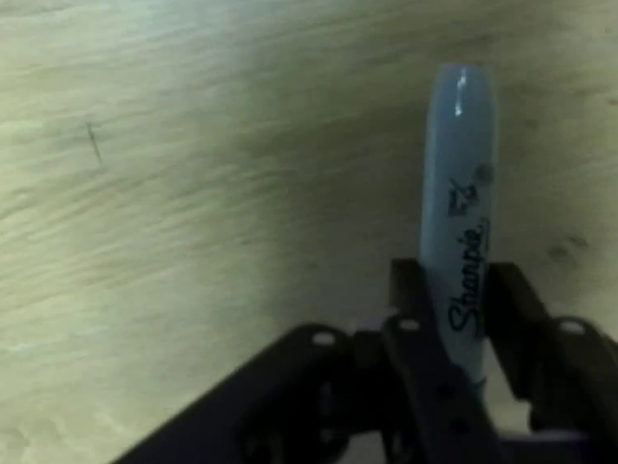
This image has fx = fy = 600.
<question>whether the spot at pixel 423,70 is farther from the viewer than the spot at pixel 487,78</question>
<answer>yes</answer>
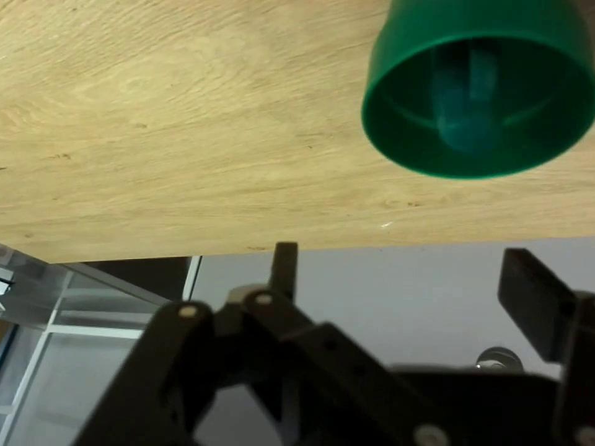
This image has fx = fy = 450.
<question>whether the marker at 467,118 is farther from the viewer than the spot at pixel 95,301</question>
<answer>no</answer>
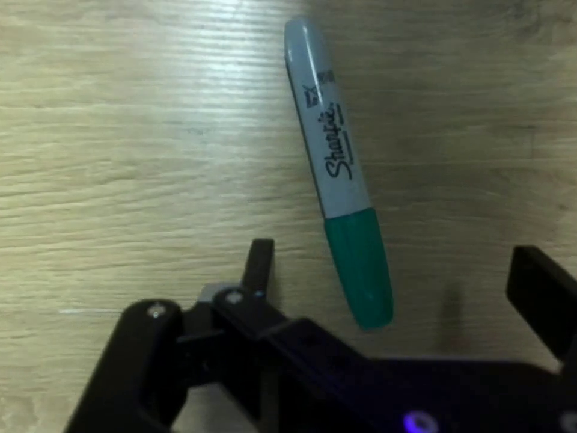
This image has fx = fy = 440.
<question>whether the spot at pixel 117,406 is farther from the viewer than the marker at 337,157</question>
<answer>no</answer>
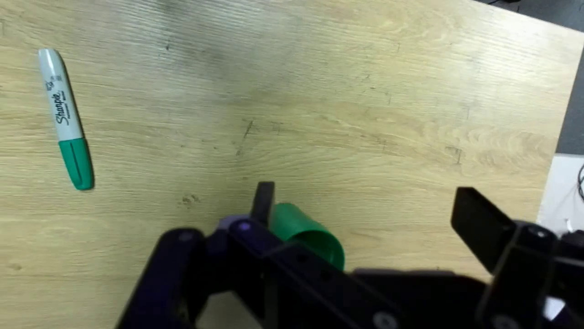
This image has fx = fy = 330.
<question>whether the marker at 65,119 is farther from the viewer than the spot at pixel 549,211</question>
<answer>no</answer>
